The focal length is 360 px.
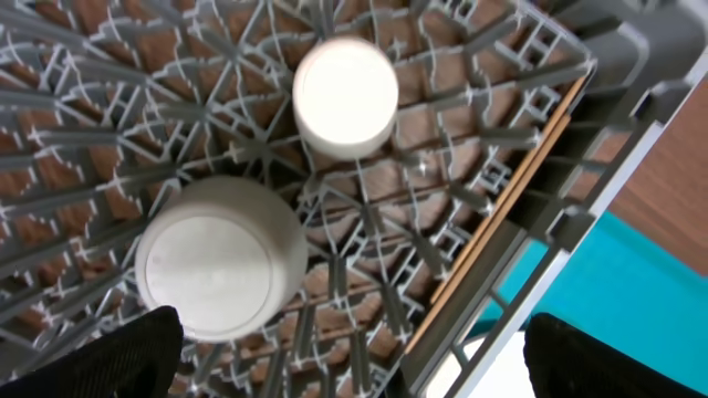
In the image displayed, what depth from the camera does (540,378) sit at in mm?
89

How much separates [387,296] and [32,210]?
25.8 cm

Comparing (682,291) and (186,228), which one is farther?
(682,291)

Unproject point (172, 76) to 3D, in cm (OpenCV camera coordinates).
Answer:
(-14.5, -9.8, 28.4)

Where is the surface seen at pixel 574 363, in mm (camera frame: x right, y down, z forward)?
(47, 35, 75)

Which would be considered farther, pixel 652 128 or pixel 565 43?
pixel 565 43

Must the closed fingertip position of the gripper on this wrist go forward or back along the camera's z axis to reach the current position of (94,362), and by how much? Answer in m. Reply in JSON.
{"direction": "back", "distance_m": 0.030}

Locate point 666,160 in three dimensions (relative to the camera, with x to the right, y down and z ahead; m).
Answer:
(0.288, -0.036, 0.328)

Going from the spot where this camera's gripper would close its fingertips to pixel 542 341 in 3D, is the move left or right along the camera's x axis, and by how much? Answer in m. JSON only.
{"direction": "right", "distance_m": 0.047}

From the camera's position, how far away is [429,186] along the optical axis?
12.25 inches

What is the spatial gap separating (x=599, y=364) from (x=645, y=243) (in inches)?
13.25

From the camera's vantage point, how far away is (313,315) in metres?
0.304

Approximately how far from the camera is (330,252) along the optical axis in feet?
1.028

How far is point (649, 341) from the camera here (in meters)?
0.360

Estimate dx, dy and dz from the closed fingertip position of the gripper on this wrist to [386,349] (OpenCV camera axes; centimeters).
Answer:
(3.2, 11.0, 24.8)

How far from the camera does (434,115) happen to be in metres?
0.300

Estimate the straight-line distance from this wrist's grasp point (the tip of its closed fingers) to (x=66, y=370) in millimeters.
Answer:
59

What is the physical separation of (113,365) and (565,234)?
254mm

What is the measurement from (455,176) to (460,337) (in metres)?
0.133

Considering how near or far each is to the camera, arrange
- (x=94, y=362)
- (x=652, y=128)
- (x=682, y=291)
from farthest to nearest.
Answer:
(x=682, y=291), (x=652, y=128), (x=94, y=362)

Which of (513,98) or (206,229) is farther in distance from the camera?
(513,98)

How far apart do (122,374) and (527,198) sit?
0.962 feet

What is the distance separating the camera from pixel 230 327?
234 millimetres

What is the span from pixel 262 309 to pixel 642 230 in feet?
1.157

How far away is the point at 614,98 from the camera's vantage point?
263 millimetres

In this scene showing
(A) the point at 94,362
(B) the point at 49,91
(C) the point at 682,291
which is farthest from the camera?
(C) the point at 682,291

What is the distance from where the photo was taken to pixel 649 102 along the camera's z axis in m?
0.236
